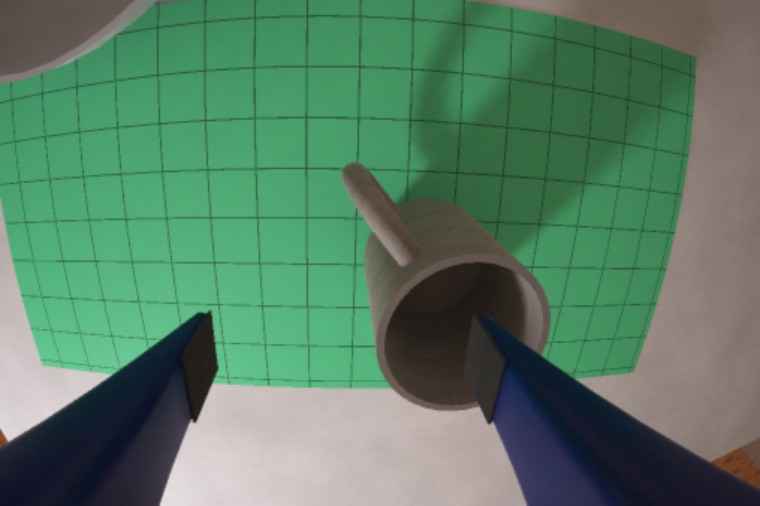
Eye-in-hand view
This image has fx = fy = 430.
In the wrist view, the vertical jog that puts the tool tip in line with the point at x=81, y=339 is 7.0 centimeters down.
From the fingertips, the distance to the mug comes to 12.8 centimeters.
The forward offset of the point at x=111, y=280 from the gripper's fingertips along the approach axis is 11.6 centimeters.
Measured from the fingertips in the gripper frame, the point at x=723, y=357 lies 32.2 centimeters right, 10.1 centimeters down and 11.3 centimeters forward.
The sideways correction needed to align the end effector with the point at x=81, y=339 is 16.7 centimeters left.
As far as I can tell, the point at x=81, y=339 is 24.4 centimeters from the camera.
